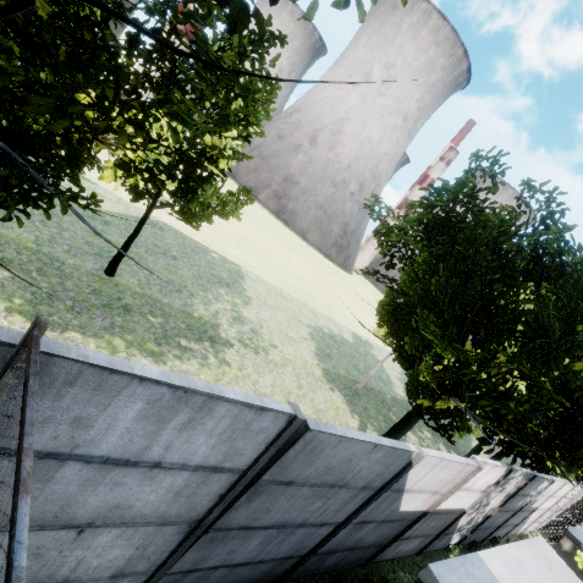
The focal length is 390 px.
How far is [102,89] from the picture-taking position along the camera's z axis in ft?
17.4

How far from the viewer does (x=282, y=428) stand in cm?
420

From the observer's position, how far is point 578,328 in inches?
332

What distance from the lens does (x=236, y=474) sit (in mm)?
4307

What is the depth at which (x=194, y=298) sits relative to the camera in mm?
15541

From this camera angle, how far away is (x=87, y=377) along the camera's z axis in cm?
284

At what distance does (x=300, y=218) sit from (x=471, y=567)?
68.9 metres

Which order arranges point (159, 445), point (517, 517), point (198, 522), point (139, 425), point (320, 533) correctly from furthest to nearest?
1. point (517, 517)
2. point (320, 533)
3. point (198, 522)
4. point (159, 445)
5. point (139, 425)

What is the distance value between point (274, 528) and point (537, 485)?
11.9 m

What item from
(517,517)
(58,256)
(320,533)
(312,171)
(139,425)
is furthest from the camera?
(312,171)

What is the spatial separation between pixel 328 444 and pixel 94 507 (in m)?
2.43

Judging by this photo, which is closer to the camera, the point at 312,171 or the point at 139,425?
the point at 139,425

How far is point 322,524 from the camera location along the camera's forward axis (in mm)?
5978

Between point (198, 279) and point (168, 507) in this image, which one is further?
point (198, 279)

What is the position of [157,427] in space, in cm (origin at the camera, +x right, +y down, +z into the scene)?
(-115, 119, 339)

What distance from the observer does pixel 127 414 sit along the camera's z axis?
318cm

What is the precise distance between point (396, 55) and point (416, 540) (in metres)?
80.2

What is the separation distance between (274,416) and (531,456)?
718 inches

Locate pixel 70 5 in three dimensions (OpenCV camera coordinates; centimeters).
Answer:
(-234, -302, 465)

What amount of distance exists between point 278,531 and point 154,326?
774cm

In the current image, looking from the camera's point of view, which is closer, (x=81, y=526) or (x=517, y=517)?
(x=81, y=526)

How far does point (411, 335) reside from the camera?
9830mm

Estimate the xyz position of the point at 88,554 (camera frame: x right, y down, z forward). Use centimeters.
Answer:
(-206, 270, 395)
